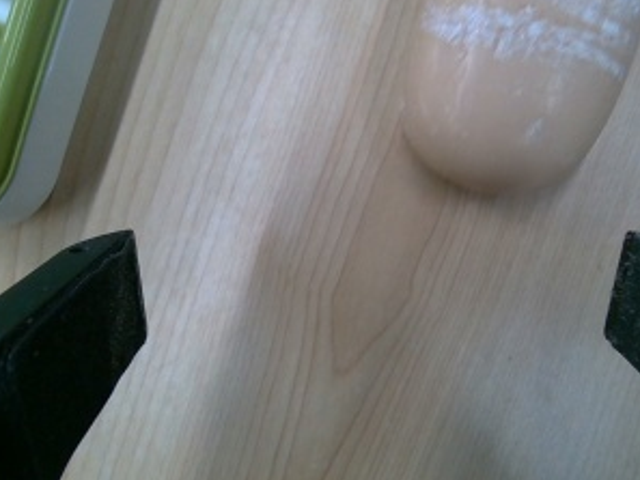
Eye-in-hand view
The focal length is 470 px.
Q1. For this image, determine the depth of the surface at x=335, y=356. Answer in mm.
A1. 146 mm.

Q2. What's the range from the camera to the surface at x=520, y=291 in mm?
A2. About 142 mm from the camera.

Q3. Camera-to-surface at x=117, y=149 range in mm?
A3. About 148 mm from the camera.

